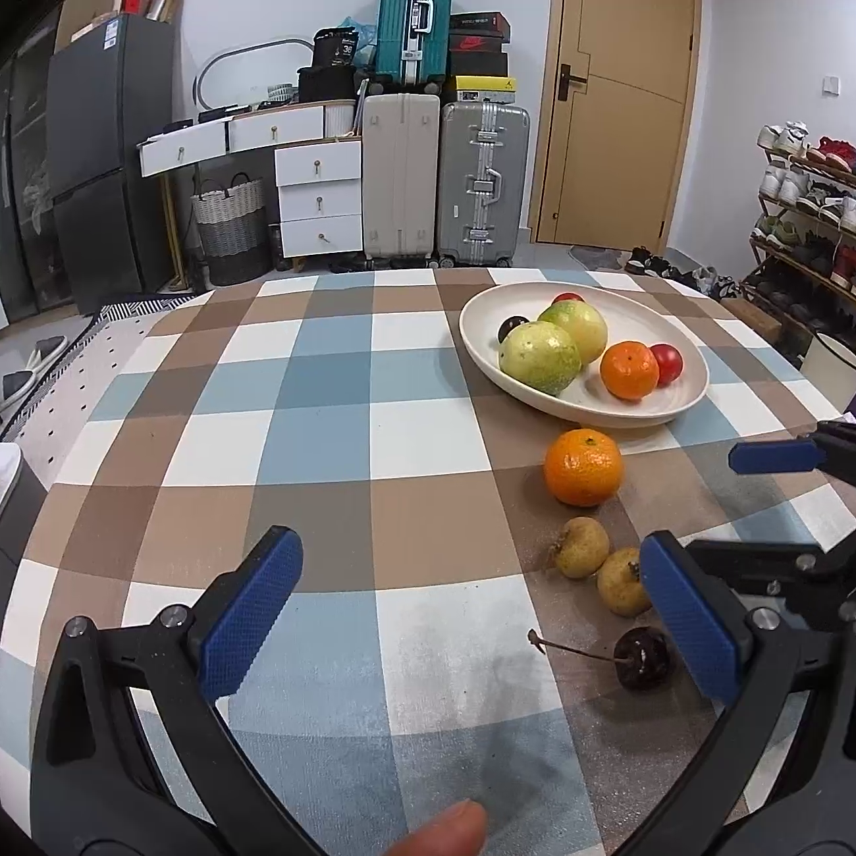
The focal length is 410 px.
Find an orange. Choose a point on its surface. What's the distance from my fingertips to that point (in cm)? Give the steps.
Where the fingertips would meet: pixel (468, 517), depth ≈ 13.1 cm
Orange: pixel (581, 465), depth ≈ 18.4 cm
Ahead = object depth − fingertip depth = 18.4 − 13.1 = 5.3 cm
Right of the fingertips ≈ 5.3 cm
Down from the fingertips ≈ -1.0 cm
Distance = √(ahead² + right² + down²) = √(5.3² + 5.3² + (-1.0)²) = 7.6 cm
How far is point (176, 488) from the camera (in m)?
0.18
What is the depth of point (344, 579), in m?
0.16
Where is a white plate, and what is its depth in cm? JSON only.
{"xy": [633, 316], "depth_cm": 35.1}
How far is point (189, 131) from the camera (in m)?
0.98
